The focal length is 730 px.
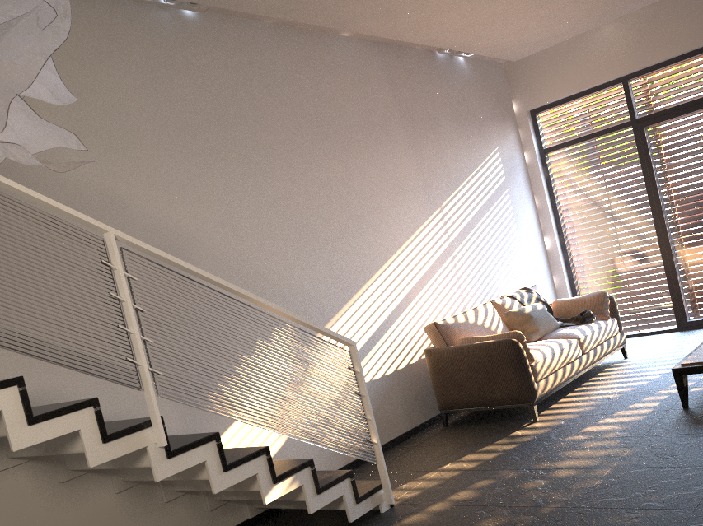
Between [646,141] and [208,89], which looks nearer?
[208,89]

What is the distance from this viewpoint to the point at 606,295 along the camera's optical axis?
7.30 meters

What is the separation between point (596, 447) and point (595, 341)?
2.27 meters

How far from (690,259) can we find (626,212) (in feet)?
2.84

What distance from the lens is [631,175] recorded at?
27.7 feet

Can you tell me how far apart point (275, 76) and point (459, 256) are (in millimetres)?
2695

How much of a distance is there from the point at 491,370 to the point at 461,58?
3.94 meters

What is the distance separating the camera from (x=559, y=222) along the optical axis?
29.4 ft

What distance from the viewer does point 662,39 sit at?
7.94 metres

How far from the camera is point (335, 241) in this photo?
5.95 m

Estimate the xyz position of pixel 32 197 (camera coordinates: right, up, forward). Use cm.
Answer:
(-132, 27, 301)

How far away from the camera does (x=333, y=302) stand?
18.9 ft

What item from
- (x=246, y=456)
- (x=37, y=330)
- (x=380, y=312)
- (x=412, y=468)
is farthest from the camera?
(x=380, y=312)

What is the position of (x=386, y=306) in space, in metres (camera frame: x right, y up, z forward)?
(0.30, -0.38, 6.29)

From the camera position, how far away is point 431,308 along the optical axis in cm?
682

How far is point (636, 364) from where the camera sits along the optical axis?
276 inches

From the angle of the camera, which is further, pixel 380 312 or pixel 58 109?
pixel 380 312

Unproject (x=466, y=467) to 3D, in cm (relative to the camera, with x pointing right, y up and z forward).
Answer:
(79, -139, 490)

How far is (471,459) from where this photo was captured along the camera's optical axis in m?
5.06

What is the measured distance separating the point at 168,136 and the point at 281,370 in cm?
191

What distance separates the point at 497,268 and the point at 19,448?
5947 millimetres

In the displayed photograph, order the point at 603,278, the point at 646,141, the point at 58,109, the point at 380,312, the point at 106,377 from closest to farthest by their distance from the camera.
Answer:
the point at 106,377, the point at 58,109, the point at 380,312, the point at 646,141, the point at 603,278

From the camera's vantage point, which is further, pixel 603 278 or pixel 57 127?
pixel 603 278
